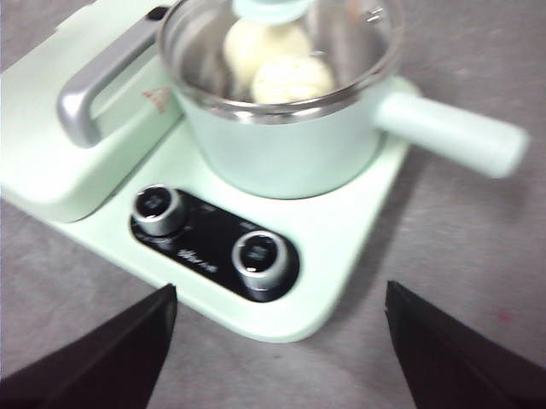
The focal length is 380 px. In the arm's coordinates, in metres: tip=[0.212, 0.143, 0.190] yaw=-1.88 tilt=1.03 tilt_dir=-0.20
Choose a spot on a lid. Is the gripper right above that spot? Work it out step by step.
Lid: pixel (257, 61)
Where the gripper would land: (319, 400)
Error right in the picture ≈ -0.027 m
Error up in the picture ≈ 0.203 m
Picture right, in the arm's axes = (cos(yaw), sin(yaw)) = (cos(-1.88), sin(-1.88)) = (-0.304, -0.953)
Picture up, in the arm's axes = (-sin(yaw), cos(yaw)) = (0.953, -0.304)
Move = error right · picture right + error up · picture up = -0.027 · (-0.304, -0.953) + 0.203 · (0.953, -0.304) = (0.202, -0.036) m
Goal = tip + move = (0.212, 0.143) + (0.202, -0.036) = (0.414, 0.107) m
Distance to move = √(0.202² + (-0.036)²) = 0.205 m
Lined up (within 0.02 m)? 0.205 ≥ 0.02, so no
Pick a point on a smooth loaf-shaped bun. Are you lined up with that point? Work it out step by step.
Smooth loaf-shaped bun: pixel (288, 78)
Where the gripper would land: (319, 400)
Error right in the picture ≈ -0.003 m
Error up in the picture ≈ 0.174 m
Picture right, in the arm's axes = (cos(yaw), sin(yaw)) = (cos(-1.88), sin(-1.88)) = (-0.304, -0.953)
Picture up, in the arm's axes = (-sin(yaw), cos(yaw)) = (0.953, -0.304)
Move = error right · picture right + error up · picture up = -0.003 · (-0.304, -0.953) + 0.174 · (0.953, -0.304) = (0.167, -0.050) m
Goal = tip + move = (0.212, 0.143) + (0.167, -0.050) = (0.379, 0.093) m
Distance to move = √(0.167² + (-0.050)²) = 0.174 m
Lined up (within 0.02 m)? 0.174 ≥ 0.02, so no
